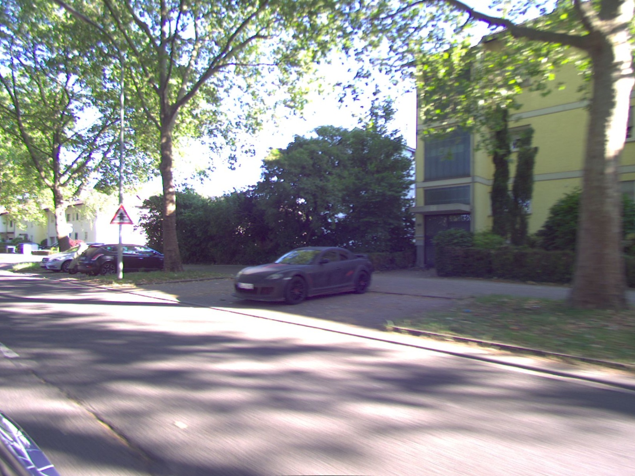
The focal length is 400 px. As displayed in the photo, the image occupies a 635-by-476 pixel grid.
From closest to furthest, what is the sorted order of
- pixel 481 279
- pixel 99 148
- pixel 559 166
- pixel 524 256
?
pixel 524 256 < pixel 481 279 < pixel 559 166 < pixel 99 148

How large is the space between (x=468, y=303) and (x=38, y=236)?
257 feet

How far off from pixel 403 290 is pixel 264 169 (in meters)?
9.53

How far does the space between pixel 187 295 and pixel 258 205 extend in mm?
9961

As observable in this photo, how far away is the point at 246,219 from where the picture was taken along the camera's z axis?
22.4 meters

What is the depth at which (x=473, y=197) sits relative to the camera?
56.3 ft

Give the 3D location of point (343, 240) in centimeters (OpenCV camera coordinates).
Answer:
(134, 15, 2058)

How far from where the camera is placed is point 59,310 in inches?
356

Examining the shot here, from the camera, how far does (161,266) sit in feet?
62.9

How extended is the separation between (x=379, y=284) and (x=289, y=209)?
9.14 metres

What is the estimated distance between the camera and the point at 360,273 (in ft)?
36.1

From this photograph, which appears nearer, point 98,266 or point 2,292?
point 2,292

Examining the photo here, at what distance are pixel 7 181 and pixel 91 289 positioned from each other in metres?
40.0

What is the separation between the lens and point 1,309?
923cm

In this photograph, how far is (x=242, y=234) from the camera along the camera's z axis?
2324 cm

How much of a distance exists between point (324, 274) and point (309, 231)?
10.4m

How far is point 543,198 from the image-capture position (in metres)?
16.6

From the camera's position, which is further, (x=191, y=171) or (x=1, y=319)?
(x=191, y=171)

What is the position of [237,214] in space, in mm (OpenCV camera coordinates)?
(-4164, -1219, 20761)

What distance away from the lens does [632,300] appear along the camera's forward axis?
685 cm

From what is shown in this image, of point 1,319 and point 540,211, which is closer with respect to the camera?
point 1,319

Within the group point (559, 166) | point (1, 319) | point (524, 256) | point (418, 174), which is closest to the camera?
point (1, 319)

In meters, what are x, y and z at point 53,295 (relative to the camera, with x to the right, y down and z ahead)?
(-7.77, 1.64, 11.87)
